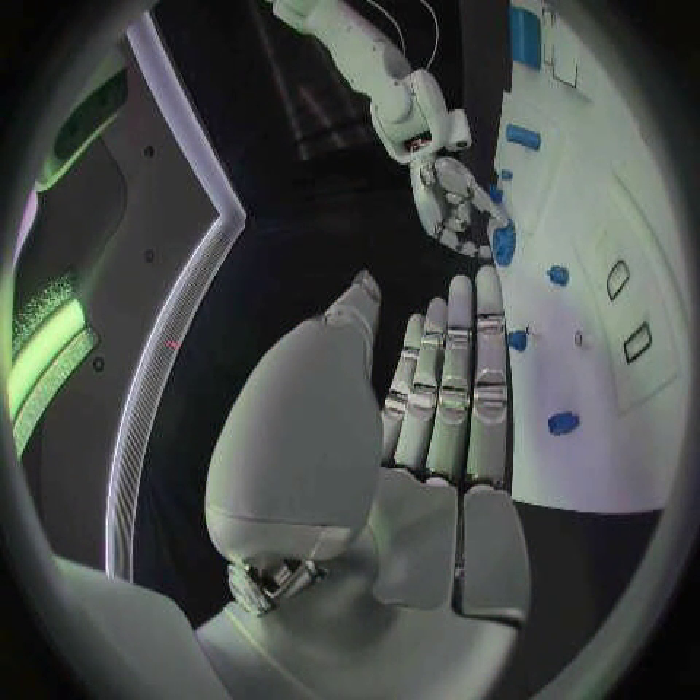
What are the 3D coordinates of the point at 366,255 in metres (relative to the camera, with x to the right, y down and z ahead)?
(0.059, -0.348, 0.873)

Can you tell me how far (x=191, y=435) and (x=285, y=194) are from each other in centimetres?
137.0

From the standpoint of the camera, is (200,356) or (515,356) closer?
(515,356)

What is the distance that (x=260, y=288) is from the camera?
0.990m

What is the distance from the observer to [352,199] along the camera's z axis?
106.7 centimetres

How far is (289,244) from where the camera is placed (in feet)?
3.460

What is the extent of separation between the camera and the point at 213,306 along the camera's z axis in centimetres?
104.8

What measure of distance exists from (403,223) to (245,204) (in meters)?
1.226

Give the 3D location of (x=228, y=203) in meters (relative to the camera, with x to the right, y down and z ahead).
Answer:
(-0.906, -0.844, 1.098)

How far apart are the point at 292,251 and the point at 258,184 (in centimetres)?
66.5

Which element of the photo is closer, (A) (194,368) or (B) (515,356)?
(B) (515,356)

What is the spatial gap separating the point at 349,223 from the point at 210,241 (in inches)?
37.90

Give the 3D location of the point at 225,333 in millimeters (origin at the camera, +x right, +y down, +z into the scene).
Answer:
(-709, -73, 948)

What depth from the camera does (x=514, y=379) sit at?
0.228 meters

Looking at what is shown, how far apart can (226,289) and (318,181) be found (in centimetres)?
81.7

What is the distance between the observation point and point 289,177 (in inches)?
44.46

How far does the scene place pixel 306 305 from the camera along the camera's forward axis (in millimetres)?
858

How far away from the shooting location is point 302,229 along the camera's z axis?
1.070m

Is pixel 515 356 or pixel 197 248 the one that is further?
pixel 197 248

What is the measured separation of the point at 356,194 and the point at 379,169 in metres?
0.189

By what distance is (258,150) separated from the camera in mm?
1017
